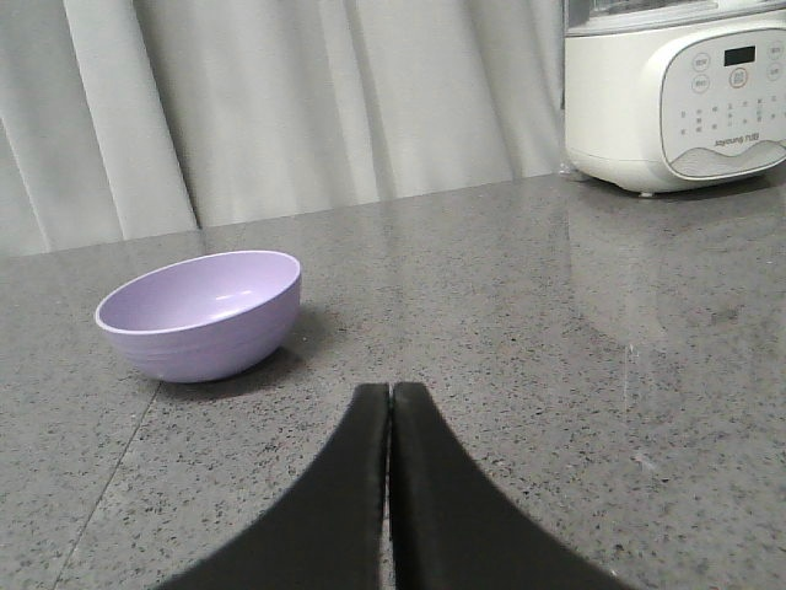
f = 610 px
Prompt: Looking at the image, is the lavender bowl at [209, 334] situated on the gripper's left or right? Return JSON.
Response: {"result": "left"}

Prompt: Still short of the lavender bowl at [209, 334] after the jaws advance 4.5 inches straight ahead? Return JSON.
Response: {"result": true}

